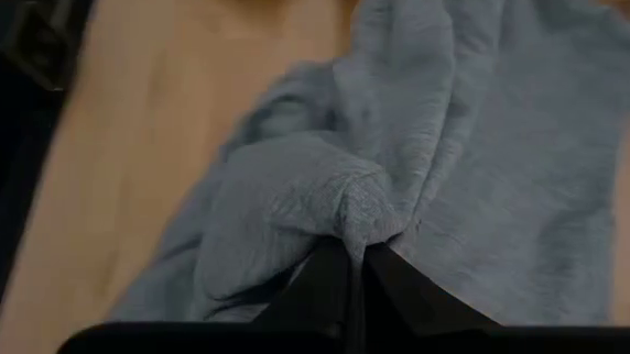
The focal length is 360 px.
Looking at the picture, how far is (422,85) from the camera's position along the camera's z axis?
0.190 meters

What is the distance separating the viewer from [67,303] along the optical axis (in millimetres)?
207

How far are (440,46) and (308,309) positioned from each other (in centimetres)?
18.3

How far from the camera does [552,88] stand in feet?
0.853

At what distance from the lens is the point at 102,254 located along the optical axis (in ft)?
0.718

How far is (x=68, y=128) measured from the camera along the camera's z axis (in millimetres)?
249

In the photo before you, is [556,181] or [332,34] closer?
[556,181]

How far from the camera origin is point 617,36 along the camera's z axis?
0.890 ft

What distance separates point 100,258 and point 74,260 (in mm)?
16

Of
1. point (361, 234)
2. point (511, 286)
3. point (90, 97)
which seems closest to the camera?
point (361, 234)

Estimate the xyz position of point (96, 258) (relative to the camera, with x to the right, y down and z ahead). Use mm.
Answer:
(-135, 51, 217)

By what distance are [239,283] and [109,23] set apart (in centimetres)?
26.9

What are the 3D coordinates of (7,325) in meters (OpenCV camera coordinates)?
(-0.176, 0.085, 0.200)

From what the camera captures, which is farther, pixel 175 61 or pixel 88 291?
pixel 175 61

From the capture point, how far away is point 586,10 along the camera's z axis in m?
0.270

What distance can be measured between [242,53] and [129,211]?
0.477 ft

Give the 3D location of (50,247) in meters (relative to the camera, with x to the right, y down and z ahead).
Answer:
(-0.164, 0.044, 0.218)

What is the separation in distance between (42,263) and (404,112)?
23.0 centimetres

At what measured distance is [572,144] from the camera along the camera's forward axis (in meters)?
0.249

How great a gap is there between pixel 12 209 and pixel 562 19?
0.407m

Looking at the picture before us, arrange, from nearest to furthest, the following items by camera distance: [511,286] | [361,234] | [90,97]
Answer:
[361,234] → [511,286] → [90,97]

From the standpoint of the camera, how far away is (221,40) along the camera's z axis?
0.286 meters

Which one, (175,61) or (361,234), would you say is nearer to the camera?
(361,234)
